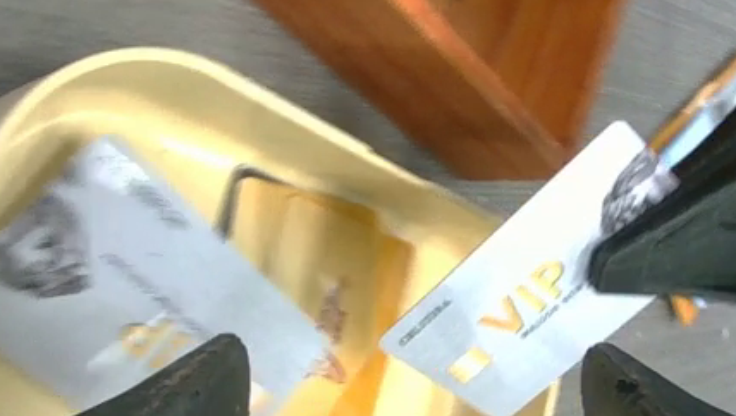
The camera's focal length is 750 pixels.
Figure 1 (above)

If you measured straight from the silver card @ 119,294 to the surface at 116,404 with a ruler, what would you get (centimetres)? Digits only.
8.5
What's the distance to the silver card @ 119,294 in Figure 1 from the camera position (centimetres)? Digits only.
18.7
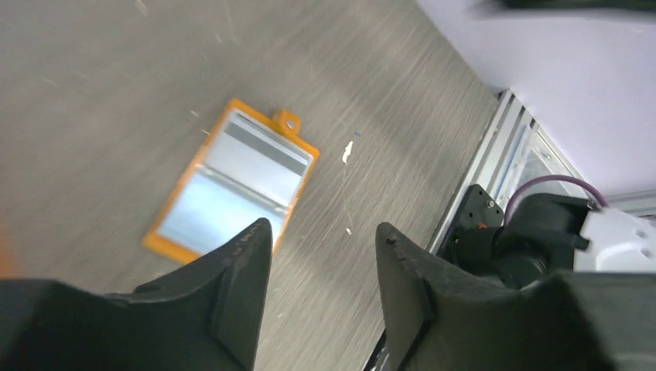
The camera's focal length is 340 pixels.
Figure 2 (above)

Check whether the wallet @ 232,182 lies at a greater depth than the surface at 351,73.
No
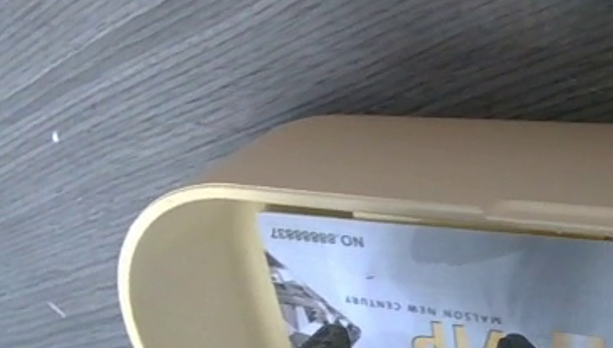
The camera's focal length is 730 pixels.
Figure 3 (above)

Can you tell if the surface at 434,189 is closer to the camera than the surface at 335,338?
Yes
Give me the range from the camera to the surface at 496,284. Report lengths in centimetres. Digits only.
14.6
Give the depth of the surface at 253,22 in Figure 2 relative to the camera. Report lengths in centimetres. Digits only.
35.5
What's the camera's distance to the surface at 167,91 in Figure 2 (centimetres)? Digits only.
29.9
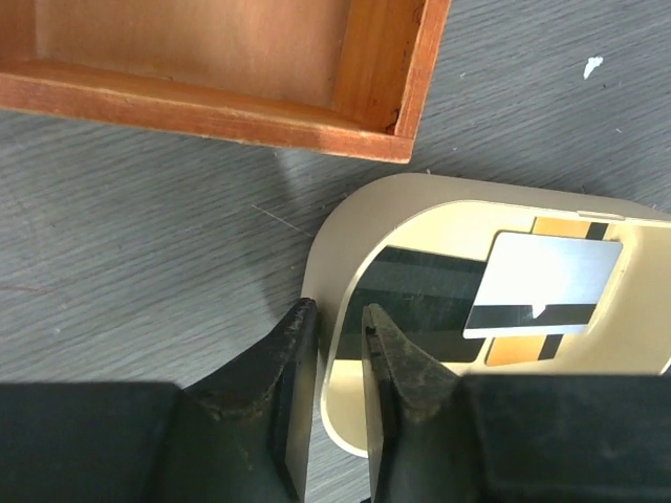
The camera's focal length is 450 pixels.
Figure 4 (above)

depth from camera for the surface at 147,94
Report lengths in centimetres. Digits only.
9.2
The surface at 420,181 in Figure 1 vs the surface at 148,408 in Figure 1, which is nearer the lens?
surface at 148,408 in Figure 1
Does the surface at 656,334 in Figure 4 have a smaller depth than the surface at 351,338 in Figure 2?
Yes
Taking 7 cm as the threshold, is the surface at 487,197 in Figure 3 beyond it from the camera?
Yes
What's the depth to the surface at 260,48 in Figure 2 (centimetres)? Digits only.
35.3
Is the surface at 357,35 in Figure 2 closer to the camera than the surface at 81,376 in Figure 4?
No
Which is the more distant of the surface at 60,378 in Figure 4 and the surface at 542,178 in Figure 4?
surface at 542,178 in Figure 4
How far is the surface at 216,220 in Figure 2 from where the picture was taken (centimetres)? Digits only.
29.1
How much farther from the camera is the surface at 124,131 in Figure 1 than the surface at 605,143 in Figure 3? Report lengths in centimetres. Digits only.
7.7
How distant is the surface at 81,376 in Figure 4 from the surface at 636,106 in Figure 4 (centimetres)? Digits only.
25.4
